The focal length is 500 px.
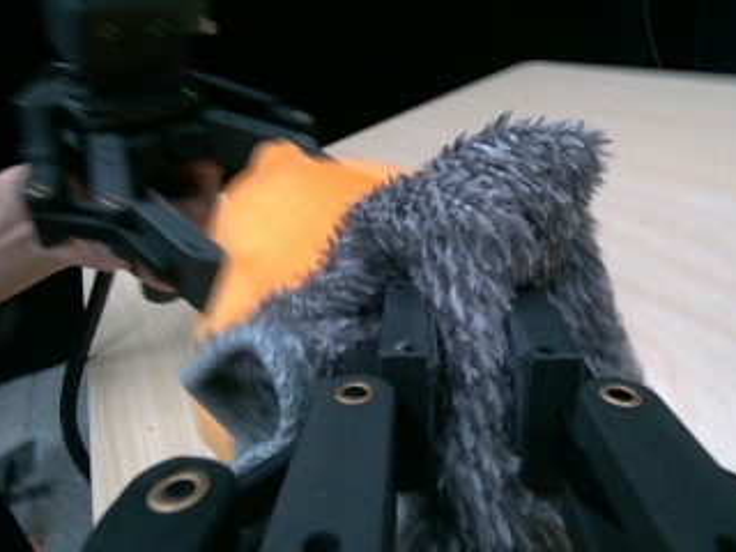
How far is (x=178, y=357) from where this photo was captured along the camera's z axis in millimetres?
326

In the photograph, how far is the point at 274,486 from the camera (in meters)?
0.068

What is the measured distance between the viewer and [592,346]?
3.65 inches

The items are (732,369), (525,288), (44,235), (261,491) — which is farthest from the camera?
(732,369)

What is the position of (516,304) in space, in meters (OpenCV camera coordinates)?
(0.026, 0.005, 0.084)

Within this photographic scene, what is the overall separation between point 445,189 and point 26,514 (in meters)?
1.502

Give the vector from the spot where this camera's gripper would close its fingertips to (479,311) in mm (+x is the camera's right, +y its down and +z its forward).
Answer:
(0, -1, -31)

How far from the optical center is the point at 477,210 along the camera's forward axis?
0.281ft

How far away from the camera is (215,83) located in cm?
23.0

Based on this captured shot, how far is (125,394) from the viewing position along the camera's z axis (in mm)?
310

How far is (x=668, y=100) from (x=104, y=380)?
0.522 meters

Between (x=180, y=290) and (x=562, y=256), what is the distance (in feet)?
0.367

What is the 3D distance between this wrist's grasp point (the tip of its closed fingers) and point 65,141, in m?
0.166

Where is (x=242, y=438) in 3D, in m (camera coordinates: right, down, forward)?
(-0.023, 0.031, 0.097)

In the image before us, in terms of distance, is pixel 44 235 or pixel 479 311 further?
pixel 44 235

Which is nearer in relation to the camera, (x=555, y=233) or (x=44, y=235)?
(x=555, y=233)

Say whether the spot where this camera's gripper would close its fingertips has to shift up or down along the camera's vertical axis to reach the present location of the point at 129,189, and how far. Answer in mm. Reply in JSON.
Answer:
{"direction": "up", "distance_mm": 35}

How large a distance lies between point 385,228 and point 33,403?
1.850 m

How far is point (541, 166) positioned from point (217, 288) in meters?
0.095

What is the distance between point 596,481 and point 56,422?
5.670ft

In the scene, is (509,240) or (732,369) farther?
(732,369)

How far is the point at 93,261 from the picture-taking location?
0.892 feet

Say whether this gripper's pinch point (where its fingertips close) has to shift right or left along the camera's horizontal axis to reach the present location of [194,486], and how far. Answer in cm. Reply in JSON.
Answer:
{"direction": "left", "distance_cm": 3.8}

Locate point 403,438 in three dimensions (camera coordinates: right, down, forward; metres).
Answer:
(0.005, 0.024, 0.074)

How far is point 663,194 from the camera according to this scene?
325mm

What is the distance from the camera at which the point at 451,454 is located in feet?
0.245

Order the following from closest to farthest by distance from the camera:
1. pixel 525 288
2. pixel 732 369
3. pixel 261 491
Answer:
pixel 261 491 → pixel 525 288 → pixel 732 369
